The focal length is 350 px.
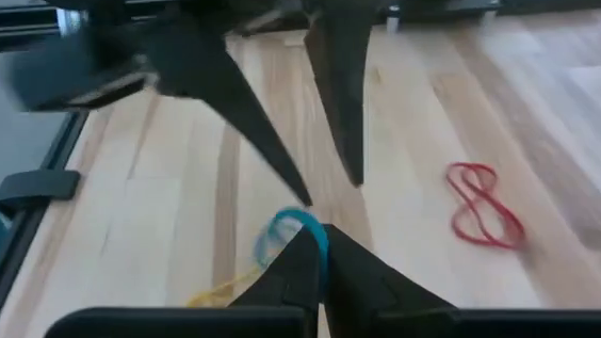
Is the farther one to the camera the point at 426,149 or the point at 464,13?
the point at 464,13

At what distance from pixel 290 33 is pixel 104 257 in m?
0.297

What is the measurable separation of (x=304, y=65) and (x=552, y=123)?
0.736ft

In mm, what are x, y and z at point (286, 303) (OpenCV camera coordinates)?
(-3, 23, 60)

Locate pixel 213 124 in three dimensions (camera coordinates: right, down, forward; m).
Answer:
(-0.076, -0.039, 0.302)

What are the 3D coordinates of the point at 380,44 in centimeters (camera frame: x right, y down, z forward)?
(8.6, -13.3, 37.8)

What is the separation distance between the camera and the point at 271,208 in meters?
0.245

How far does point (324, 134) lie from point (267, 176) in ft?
0.205

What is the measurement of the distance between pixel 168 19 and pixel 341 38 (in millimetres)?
61

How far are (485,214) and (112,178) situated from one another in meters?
0.275

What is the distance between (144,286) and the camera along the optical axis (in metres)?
0.209

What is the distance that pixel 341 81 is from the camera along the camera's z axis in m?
0.134

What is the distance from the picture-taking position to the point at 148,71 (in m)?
0.128

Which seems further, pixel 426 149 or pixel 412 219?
pixel 426 149

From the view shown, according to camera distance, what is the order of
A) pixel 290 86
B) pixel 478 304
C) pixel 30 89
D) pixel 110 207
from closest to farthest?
1. pixel 30 89
2. pixel 478 304
3. pixel 110 207
4. pixel 290 86

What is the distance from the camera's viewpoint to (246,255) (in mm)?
222

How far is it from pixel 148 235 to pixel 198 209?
3.7 cm

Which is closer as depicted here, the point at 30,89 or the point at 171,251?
the point at 30,89

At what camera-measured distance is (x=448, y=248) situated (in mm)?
224

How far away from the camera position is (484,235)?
23.0 centimetres

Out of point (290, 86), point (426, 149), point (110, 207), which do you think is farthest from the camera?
point (290, 86)

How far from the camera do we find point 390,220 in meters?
0.238

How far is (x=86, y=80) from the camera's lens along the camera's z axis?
11.5 cm
